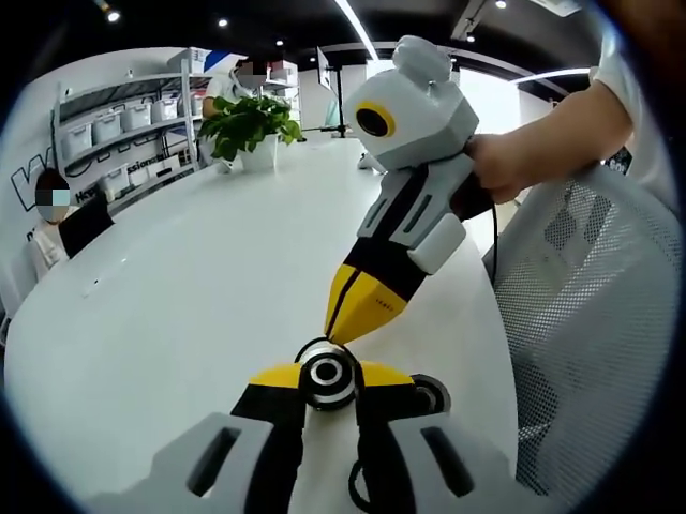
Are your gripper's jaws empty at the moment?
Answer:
No, they are holding a round, ring-shaped part.
I'd like to know the distance between point (417, 135) and the spot at (326, 381).
Answer:
15.4 cm
Can you tell if the spot at (326, 381) is closer to the camera than point (498, 130)?
Answer:
yep
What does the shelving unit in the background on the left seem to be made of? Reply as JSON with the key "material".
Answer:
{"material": "metal"}
Check whether point (165, 373) lies at a greater depth than point (204, 283).
Answer:
nope
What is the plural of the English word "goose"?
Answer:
Geese
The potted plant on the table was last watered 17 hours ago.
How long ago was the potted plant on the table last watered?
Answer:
It was last watered 17 hours ago.
Figure out whether point (513, 223) or point (417, 135) is nearer the camera.
Answer:
point (417, 135)
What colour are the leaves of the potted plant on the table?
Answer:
Green
